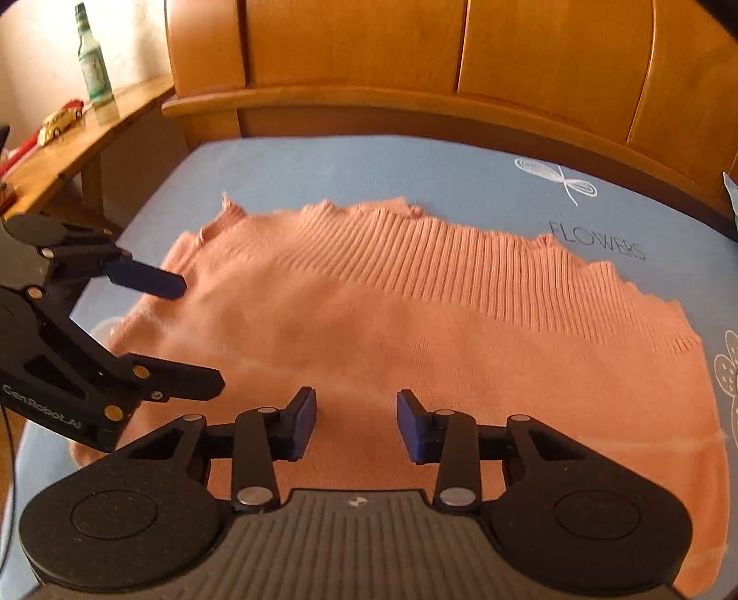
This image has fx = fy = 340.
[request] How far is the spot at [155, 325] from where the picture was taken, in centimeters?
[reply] 20.4 centimeters
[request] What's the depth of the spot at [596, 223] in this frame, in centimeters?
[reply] 30.9 centimeters
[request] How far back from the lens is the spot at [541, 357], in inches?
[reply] 7.6 inches
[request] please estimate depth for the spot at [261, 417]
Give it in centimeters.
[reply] 9.2 centimeters
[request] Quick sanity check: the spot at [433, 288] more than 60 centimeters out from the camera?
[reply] nope
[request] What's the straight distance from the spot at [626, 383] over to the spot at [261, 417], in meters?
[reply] 0.223 meters
